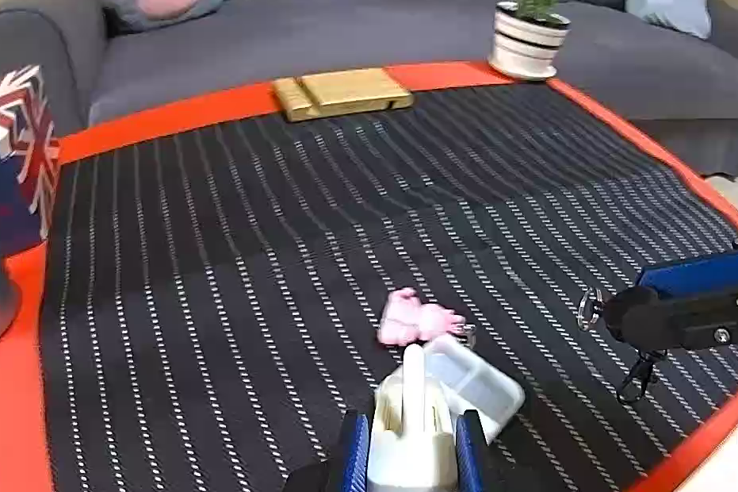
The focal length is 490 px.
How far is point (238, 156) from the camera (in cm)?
37.7
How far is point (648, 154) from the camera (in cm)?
48.1
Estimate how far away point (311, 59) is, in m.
0.637
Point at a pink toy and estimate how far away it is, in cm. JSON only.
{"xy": [408, 320], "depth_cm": 26.8}
